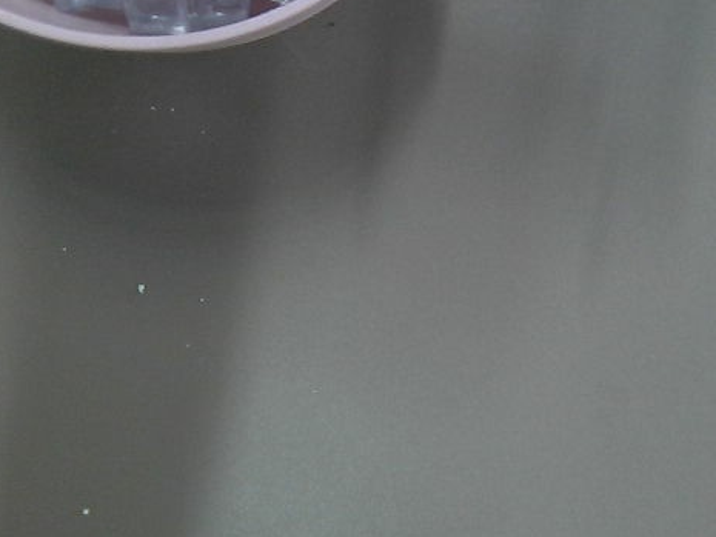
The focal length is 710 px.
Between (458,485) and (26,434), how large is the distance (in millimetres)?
186

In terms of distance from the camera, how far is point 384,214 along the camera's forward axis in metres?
0.298

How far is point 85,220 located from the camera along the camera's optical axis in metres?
0.302

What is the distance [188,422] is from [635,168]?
0.219 metres

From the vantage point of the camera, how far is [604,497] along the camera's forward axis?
30.7 cm

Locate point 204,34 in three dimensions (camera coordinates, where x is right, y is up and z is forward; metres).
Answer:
(-0.043, 0.065, 0.201)

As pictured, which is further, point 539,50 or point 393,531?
point 393,531

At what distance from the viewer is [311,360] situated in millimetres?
305

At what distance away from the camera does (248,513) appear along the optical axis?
31.3cm

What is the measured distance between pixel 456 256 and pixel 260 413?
107 mm

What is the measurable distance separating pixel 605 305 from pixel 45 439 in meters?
0.246

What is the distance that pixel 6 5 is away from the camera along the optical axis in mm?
219

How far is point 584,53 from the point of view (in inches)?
11.38

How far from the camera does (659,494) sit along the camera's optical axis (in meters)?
0.306

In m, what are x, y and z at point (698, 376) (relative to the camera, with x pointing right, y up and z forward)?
(0.148, -0.047, 0.300)

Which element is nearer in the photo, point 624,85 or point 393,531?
point 624,85

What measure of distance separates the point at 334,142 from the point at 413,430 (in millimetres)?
127

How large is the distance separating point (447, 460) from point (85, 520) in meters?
0.158

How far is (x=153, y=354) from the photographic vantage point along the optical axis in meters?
0.307

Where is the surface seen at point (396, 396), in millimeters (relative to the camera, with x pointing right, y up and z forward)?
(17, -55, 306)
